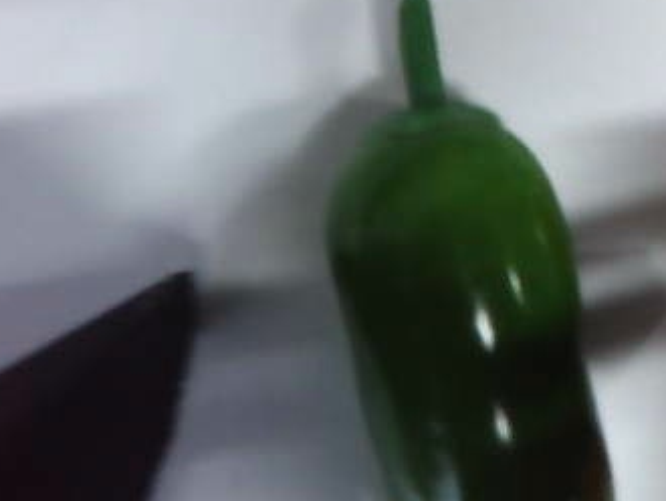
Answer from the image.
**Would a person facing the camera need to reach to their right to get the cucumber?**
No

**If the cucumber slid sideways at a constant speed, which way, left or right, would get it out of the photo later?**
Left

